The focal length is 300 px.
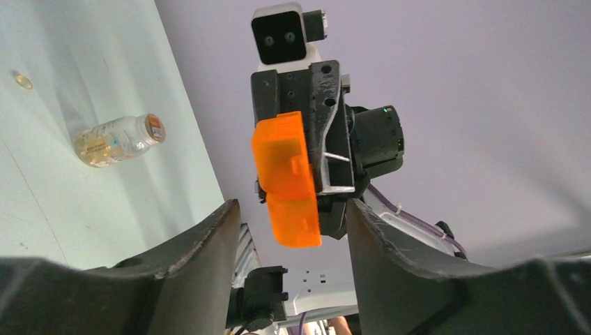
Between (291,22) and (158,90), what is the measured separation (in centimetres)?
43.2

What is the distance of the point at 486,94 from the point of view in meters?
0.701

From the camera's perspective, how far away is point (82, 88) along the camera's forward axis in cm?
39.3

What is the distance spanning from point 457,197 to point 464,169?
7.1cm

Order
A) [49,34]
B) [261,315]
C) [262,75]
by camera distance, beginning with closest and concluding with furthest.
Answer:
1. [262,75]
2. [49,34]
3. [261,315]

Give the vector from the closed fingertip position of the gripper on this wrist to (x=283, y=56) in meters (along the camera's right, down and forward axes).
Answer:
(-0.011, -0.114, 0.108)

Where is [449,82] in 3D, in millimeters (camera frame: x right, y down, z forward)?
(360, -203, 705)

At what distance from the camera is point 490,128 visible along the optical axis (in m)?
0.715

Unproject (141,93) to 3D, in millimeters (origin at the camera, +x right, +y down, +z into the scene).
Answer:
(-273, -130, 519)

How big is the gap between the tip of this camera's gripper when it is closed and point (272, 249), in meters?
0.722

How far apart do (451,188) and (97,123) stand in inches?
29.78

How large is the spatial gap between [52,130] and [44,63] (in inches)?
3.28

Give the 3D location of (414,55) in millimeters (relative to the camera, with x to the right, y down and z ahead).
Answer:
(275, -264, 702)

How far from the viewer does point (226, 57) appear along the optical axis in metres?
0.746

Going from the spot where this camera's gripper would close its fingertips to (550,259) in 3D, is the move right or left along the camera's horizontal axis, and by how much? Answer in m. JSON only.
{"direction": "right", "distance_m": 0.031}

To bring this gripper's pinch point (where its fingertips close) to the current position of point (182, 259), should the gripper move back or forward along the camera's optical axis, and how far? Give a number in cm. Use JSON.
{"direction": "back", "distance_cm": 7.3}

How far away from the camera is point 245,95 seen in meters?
0.760

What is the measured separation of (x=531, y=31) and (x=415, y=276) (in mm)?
845

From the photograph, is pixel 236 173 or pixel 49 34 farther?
pixel 236 173

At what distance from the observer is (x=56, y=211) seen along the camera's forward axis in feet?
1.025

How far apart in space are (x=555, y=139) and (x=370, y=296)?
2.789ft

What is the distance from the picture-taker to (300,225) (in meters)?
0.137

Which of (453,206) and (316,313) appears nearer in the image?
(316,313)

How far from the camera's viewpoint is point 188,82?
76.5cm

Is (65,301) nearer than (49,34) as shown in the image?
Yes

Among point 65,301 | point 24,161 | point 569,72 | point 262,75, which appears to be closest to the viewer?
point 65,301

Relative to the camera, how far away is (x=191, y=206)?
0.582 meters
